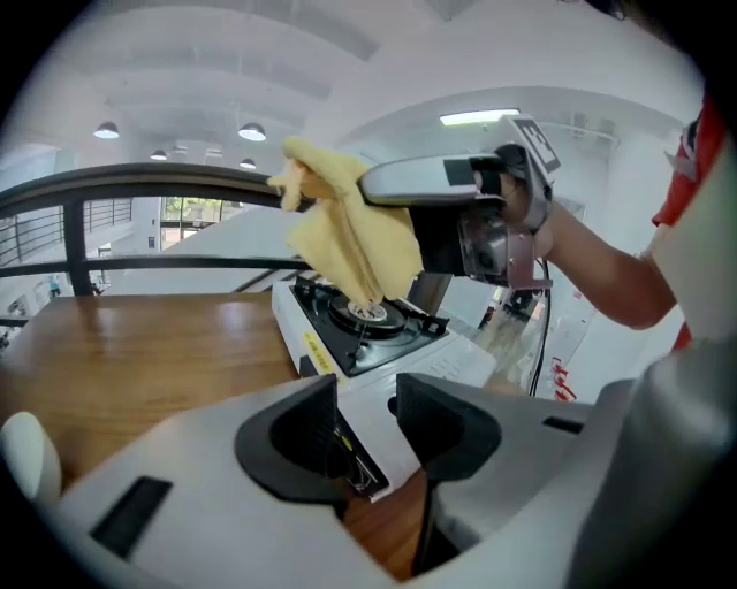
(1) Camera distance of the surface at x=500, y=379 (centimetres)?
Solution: 32.3 cm.
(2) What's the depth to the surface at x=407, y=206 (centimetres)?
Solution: 12.5 cm.
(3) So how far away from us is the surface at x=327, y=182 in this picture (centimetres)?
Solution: 11.5 cm.
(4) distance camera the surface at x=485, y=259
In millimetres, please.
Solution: 137 mm.
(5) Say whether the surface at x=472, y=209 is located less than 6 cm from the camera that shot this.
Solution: No.
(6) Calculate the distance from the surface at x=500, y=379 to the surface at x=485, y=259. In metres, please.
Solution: 0.364 m.
